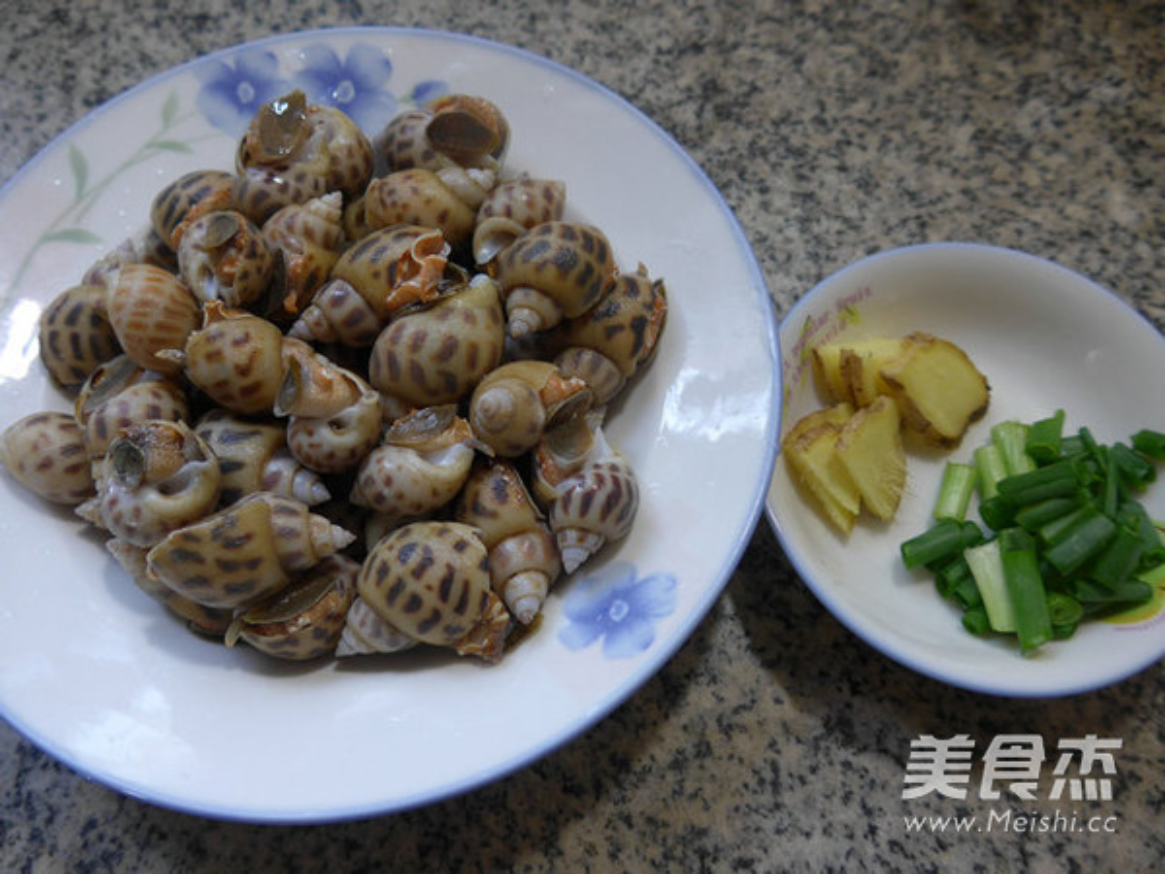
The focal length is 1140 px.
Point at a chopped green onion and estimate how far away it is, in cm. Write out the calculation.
Position in the image: (1026, 589)
Edge pixels: (1012, 529), (1037, 647)
Size in pixels = √((1037 − 1012)² + (647 − 529)²) = 121 px
Actual size ≈ 3.3 cm
Distance from the camera = focal length × actual size ÷ size in pixels = 1140 × 3.3 ÷ 121 = 31.1 cm
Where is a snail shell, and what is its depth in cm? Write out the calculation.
Position in the image: (245, 550)
Edge pixels: (152, 573), (350, 533)
Size in pixels = √((350 − 152)² + (573 − 533)²) = 202 px
Actual size ≈ 4.6 cm
Distance from the camera = focal length × actual size ÷ size in pixels = 1140 × 4.6 ÷ 202 = 26.0 cm
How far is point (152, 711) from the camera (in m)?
0.264
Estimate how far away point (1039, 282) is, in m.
0.361
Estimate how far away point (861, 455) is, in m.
0.329
